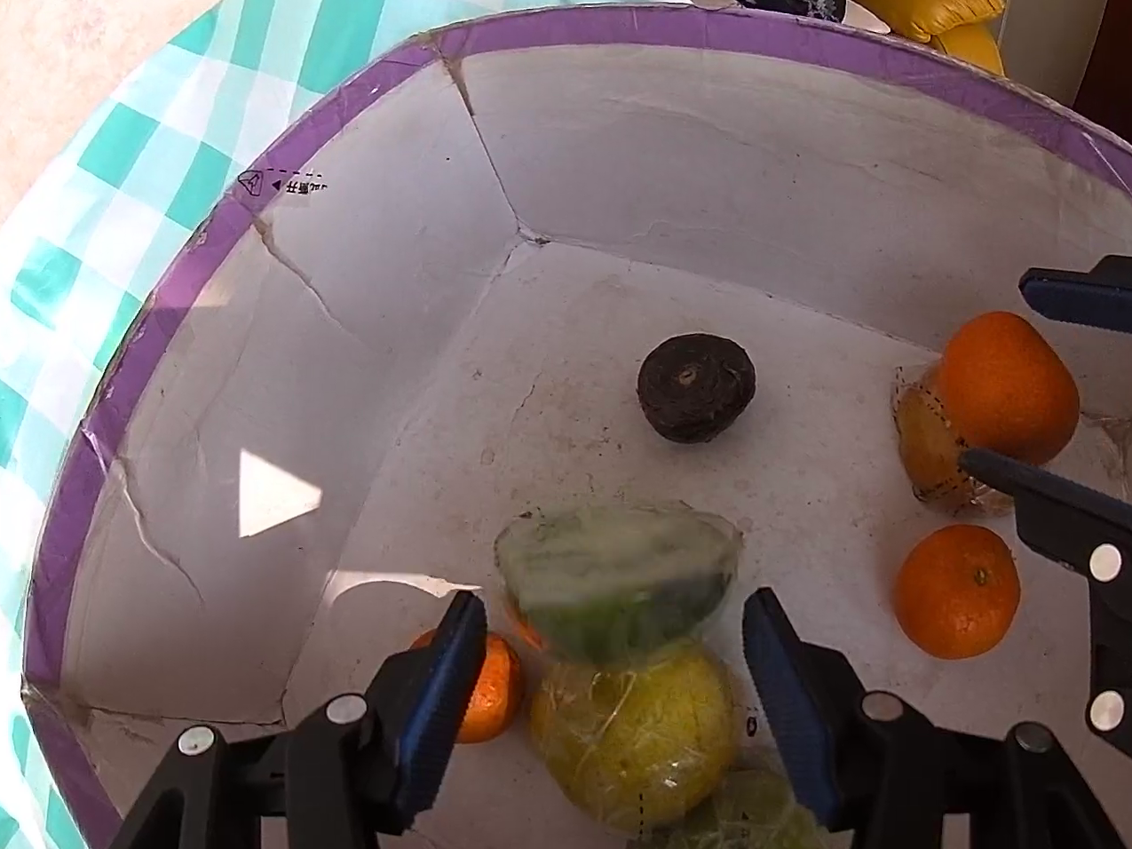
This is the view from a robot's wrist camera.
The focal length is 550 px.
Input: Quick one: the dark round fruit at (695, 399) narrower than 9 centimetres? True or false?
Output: true
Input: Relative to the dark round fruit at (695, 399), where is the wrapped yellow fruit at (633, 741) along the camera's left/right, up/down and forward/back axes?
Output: left: 2.1 centimetres; down: 8.7 centimetres; back: 5.0 centimetres
